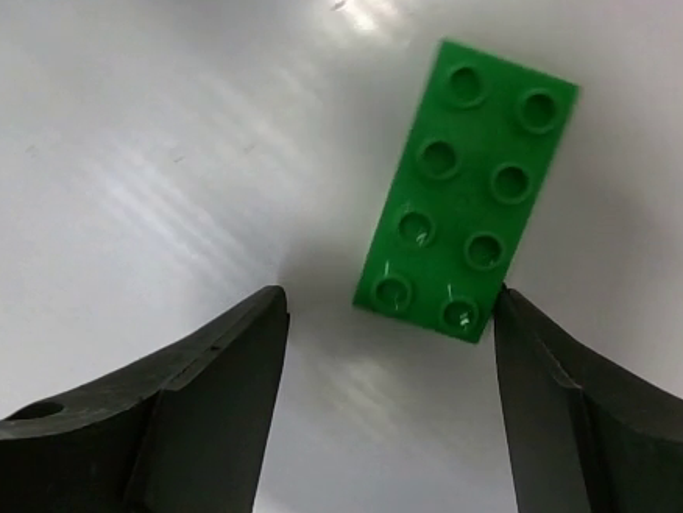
point (326, 440) z distance from camera: 16.4 cm
point (392, 328) z distance from camera: 15.2 cm
point (502, 381) z distance from camera: 13.1 cm
point (559, 421) z distance from camera: 8.2 cm
point (473, 47) z distance from camera: 12.9 cm
point (424, 162) z distance from camera: 12.7 cm
range to point (370, 289): 13.6 cm
point (502, 381)–point (473, 47) distance: 7.3 cm
